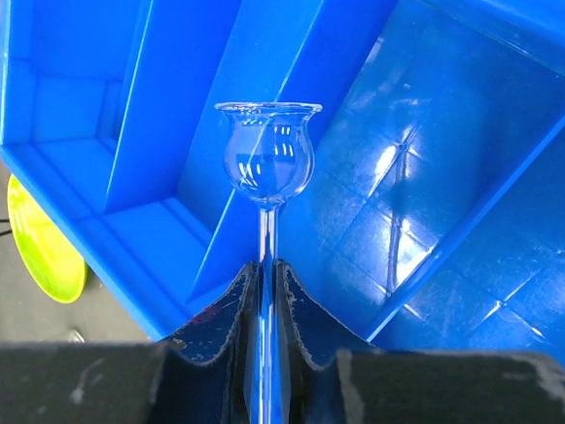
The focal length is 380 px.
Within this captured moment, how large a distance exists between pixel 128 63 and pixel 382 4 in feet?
0.637

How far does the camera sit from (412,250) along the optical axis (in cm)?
19.2

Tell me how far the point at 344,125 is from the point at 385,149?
0.97 inches

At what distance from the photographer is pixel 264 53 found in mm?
214

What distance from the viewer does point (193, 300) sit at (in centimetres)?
21.4

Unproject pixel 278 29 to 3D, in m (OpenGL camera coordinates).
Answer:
(-0.002, 0.098, -0.206)

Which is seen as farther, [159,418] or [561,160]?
[561,160]

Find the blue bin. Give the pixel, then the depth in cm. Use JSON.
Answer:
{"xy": [434, 176], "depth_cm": 17.8}

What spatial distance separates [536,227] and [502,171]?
27mm

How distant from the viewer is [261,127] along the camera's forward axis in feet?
0.390

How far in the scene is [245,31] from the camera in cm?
21.7

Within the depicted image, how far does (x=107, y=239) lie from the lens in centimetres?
22.2

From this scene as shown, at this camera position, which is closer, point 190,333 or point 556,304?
point 190,333

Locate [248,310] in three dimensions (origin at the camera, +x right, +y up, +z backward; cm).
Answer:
(-0.9, -2.5, -9.7)

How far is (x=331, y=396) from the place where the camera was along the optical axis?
0.043 m

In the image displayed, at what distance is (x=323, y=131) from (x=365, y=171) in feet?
0.100

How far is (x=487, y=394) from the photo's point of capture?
0.103 ft
